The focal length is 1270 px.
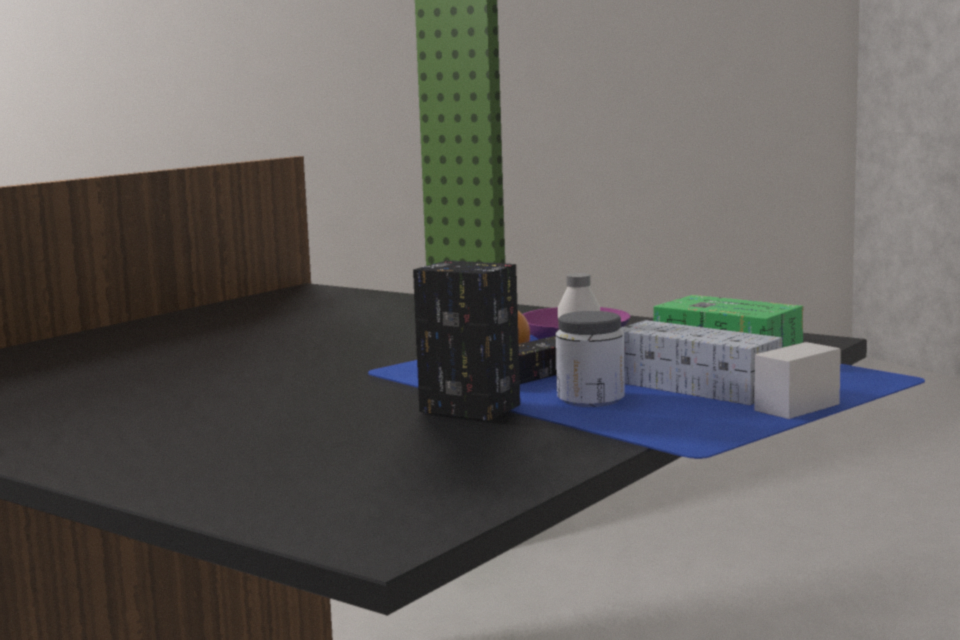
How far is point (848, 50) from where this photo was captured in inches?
192.24

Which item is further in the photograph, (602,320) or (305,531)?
(602,320)

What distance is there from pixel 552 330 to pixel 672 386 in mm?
272

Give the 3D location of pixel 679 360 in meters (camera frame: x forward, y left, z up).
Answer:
(1.499, -0.235, -0.048)

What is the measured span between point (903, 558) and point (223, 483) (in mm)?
2221

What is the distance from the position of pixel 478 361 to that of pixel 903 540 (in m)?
2.078

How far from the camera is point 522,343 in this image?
1.637 m

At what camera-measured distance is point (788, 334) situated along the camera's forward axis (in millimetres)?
1644

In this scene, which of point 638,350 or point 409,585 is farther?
point 638,350

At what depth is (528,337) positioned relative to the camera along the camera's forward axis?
1.673 m

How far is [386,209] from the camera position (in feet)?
13.100

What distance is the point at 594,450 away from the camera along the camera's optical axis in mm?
1302

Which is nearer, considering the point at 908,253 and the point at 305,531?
the point at 305,531

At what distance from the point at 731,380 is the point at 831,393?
4.38 inches

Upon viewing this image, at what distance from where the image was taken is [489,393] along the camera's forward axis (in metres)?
1.414

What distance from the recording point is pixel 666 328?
1.555 m

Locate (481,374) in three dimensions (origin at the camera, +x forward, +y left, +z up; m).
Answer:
(1.411, -0.002, -0.061)
